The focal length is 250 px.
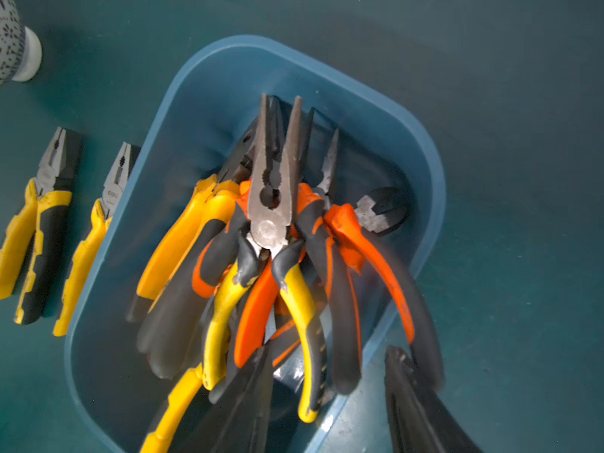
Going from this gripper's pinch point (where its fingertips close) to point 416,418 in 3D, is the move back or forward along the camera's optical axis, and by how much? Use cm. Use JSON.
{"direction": "back", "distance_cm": 3.7}

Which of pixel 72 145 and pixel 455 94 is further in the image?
pixel 72 145

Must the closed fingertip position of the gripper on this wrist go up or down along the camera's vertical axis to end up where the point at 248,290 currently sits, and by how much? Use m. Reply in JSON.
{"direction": "up", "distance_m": 0.019}

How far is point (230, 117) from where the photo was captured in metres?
0.174

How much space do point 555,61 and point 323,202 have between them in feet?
0.618

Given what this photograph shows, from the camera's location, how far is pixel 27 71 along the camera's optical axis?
26.7cm

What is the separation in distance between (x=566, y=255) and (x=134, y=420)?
1.007 feet

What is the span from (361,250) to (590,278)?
6.66 inches

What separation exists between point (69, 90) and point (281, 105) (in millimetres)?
243

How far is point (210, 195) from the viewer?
172 millimetres

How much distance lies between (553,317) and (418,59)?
0.634ft

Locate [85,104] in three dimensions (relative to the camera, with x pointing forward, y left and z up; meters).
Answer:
(0.263, 0.210, 0.111)

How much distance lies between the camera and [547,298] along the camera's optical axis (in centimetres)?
16.0

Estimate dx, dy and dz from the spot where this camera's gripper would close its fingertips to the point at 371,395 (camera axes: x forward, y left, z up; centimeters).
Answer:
(9.6, -4.5, -7.1)

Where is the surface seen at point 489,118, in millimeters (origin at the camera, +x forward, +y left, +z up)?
(168, -133, 71)

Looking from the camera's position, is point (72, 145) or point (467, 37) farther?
point (72, 145)

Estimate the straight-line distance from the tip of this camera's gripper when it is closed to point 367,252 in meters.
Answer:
0.046

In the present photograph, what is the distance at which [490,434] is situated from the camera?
0.171m

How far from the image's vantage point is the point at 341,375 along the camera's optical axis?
0.094 meters

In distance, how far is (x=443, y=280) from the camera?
0.177 m

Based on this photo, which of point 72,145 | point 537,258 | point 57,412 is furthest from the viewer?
point 57,412

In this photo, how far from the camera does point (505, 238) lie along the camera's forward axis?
6.55 inches

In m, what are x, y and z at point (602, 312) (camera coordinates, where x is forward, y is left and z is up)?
(0.152, -0.197, -0.053)

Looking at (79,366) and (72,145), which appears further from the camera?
(72,145)

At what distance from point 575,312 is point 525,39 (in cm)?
17.8

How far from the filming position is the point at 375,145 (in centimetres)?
15.7

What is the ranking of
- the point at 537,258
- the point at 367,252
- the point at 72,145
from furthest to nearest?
the point at 72,145 > the point at 537,258 > the point at 367,252
